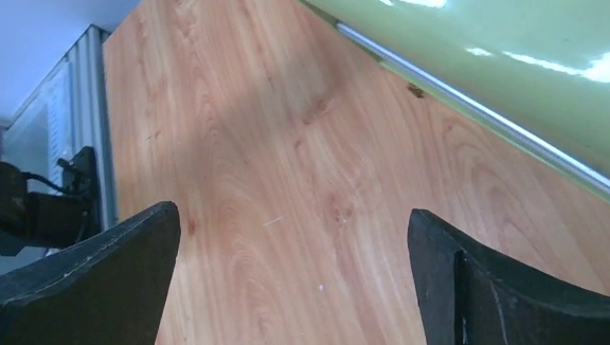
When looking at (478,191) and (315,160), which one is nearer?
(478,191)

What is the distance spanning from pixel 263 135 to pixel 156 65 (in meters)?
0.22

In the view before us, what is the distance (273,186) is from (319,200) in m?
0.05

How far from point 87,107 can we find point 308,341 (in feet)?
1.54

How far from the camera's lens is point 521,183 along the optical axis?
0.859 feet

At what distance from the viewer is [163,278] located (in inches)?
5.41

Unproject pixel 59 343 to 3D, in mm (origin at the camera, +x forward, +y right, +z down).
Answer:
(83, -44, 31)

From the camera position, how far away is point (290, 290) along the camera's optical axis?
13.78 inches

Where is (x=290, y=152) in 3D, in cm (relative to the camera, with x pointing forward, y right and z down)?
(37.9, -1.2, -1.6)

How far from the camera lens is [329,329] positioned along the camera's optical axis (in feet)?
1.06

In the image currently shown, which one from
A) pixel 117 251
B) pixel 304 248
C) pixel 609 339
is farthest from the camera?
pixel 304 248

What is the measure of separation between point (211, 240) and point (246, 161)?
0.08 meters

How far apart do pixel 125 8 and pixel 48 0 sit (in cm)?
10.2

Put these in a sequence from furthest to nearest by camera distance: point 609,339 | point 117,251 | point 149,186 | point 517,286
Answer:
point 149,186, point 117,251, point 517,286, point 609,339

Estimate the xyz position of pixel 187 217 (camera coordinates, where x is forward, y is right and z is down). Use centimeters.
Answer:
(44.5, -11.4, 4.4)

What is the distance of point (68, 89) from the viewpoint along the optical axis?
2.224ft

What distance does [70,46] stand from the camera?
2.322ft

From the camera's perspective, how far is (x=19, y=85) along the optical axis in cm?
75.0

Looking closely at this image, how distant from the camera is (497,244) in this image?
26.4 centimetres

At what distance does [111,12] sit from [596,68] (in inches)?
28.25

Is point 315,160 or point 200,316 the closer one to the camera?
point 315,160

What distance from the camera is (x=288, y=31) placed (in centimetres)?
41.2

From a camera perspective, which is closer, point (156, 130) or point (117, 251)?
point (117, 251)
